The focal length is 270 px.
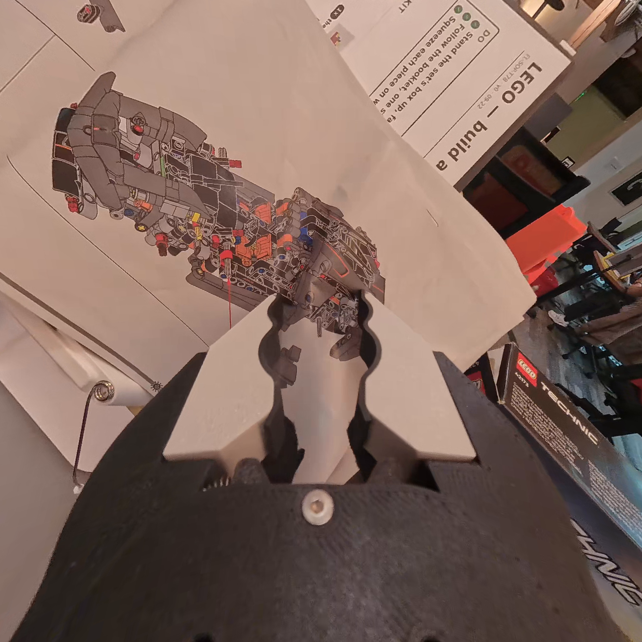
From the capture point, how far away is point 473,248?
154 mm

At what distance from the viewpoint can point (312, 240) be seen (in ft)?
0.469

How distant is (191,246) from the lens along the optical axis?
0.139 m

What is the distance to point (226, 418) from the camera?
69mm

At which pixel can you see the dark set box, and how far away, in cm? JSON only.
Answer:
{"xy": [555, 427], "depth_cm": 18.4}

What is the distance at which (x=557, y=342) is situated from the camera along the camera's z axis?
3072 millimetres

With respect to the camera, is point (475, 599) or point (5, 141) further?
point (5, 141)

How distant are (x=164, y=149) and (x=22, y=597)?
0.332m

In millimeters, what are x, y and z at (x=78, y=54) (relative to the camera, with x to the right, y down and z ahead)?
(-119, -131, 132)

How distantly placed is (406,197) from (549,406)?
0.181 meters

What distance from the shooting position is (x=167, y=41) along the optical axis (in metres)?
0.132

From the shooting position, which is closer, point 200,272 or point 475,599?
point 475,599

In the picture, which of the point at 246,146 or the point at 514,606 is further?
the point at 246,146

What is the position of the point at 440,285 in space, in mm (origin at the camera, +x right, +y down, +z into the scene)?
(69, -21, 156)

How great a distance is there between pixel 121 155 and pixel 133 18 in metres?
0.068

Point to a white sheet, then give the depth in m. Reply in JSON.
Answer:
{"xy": [462, 62], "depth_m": 0.149}

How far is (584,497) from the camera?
16.8cm

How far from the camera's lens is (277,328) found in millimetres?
125

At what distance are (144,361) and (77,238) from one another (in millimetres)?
68
